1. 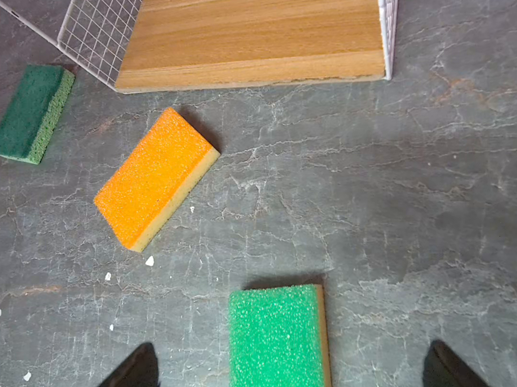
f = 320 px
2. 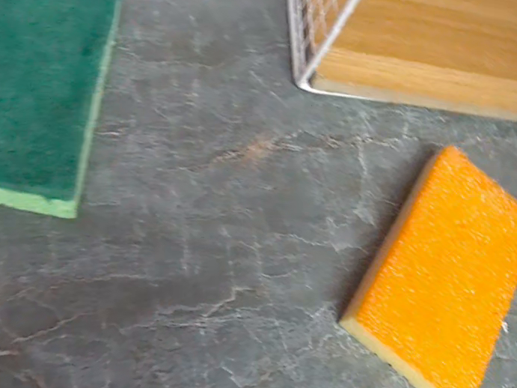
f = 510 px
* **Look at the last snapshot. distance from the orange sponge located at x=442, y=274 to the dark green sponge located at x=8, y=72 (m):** 0.217
